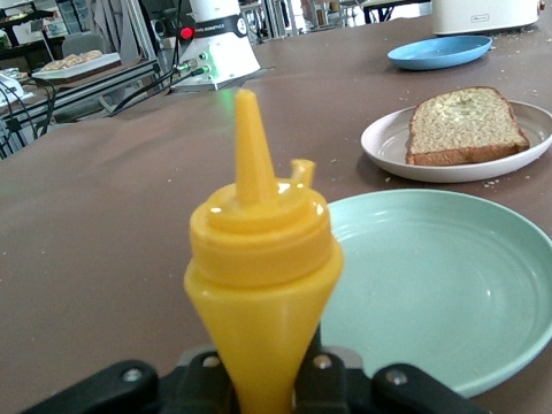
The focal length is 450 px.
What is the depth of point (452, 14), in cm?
101.5
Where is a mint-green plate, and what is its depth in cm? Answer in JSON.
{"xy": [453, 286], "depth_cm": 28.4}
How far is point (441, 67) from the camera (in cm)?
80.8
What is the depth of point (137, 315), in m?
0.33
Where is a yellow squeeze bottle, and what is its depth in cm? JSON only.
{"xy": [265, 268], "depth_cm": 10.6}
